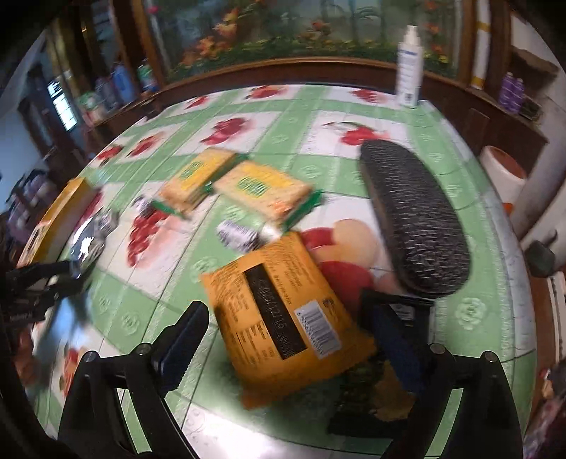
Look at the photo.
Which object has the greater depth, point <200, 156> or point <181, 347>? point <200, 156>
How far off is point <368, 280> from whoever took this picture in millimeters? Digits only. 140
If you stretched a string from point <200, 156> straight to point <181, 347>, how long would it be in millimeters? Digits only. 213
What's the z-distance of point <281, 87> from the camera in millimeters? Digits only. 395
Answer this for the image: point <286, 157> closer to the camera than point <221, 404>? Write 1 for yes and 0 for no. 0
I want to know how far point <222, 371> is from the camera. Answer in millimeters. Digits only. 116
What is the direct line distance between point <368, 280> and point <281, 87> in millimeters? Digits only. 458
